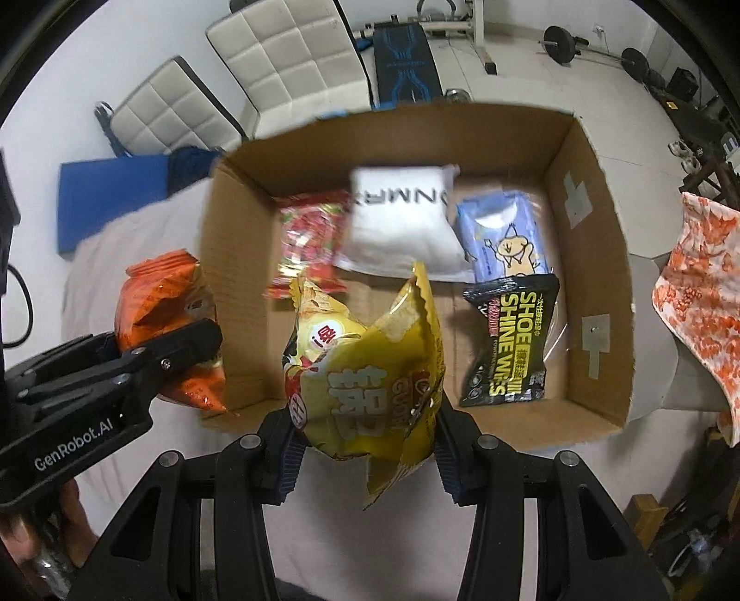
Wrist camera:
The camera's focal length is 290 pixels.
[request] Compute the norm of the vector from pixel x=229, y=263 to the black packet seen at x=508, y=342.
[reply] Approximately 10.4 inches.
[request] Compute the norm of the vector from the yellow bag seen at x=365, y=370 to the white pouch seen at x=400, y=222.
[reply] Approximately 6.9 inches.
[request] Compute the norm of the vector from the blue wipes pack seen at x=504, y=236 to the red packet seen at x=310, y=241.
[reply] Approximately 7.2 inches.
[request] Compute the norm of the vector from the open cardboard box seen at x=596, y=259 to pixel x=592, y=307.
[reply] Approximately 1.6 inches.
[request] Compute the norm of the vector from pixel x=477, y=162 to pixel x=201, y=200.
[reply] Approximately 15.5 inches.
